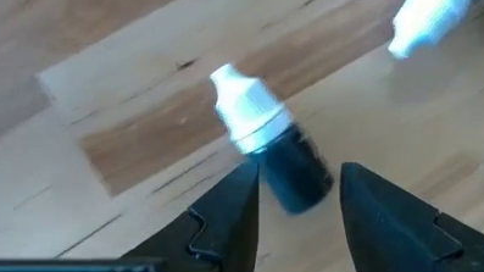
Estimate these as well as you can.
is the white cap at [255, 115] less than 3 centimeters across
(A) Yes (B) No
A

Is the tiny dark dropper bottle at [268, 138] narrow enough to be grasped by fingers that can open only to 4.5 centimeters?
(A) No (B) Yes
B

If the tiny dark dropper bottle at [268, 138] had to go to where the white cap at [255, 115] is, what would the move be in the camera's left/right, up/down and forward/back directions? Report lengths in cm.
0.4 centimeters left, 0.7 centimeters up, 0.0 centimeters back.

